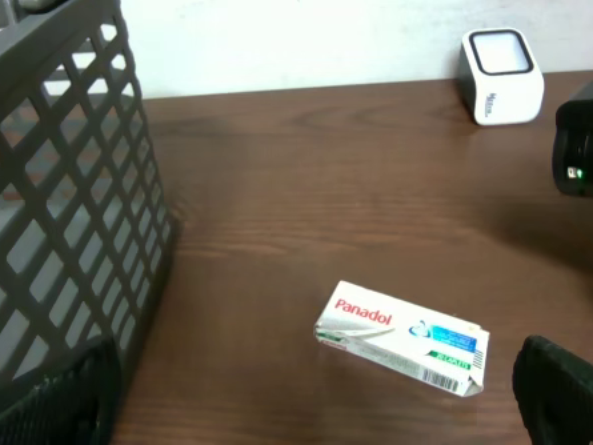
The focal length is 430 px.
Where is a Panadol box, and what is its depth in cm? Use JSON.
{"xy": [429, 345], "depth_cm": 32.7}
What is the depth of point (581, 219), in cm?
44.8
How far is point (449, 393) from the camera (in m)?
0.326
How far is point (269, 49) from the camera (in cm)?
64.7
